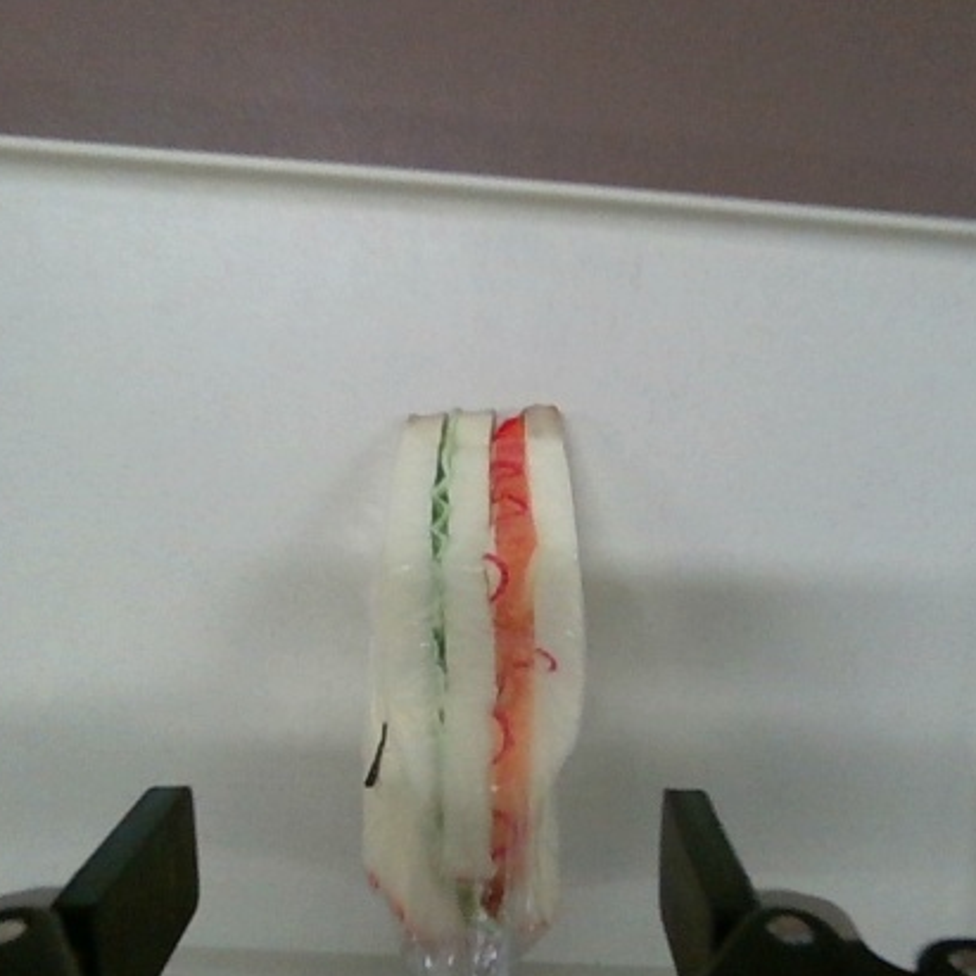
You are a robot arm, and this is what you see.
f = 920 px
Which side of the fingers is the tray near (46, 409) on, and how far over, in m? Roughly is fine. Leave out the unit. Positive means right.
-0.12
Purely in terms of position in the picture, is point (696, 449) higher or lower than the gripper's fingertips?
higher
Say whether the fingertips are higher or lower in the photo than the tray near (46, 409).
lower
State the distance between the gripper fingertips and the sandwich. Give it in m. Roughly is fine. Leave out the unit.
0.04
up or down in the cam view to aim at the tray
up
